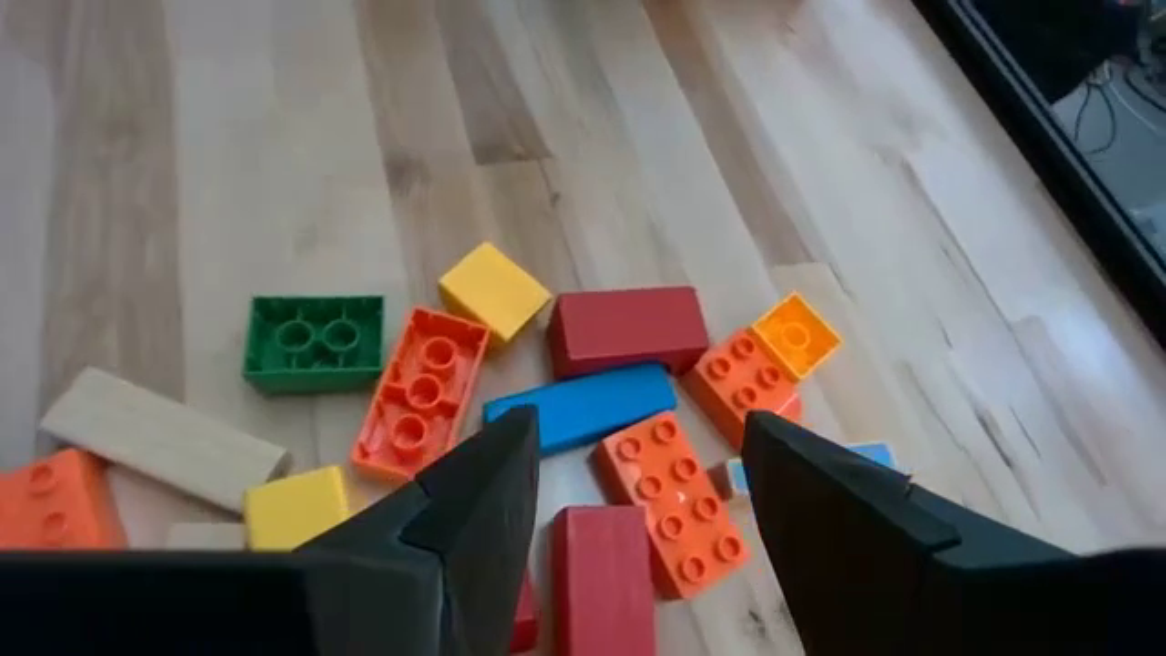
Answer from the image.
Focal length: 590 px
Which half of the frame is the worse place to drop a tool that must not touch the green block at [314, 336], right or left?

left

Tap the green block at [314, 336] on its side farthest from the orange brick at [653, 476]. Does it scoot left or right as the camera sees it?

right

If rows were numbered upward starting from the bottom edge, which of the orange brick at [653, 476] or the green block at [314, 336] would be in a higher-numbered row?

the green block

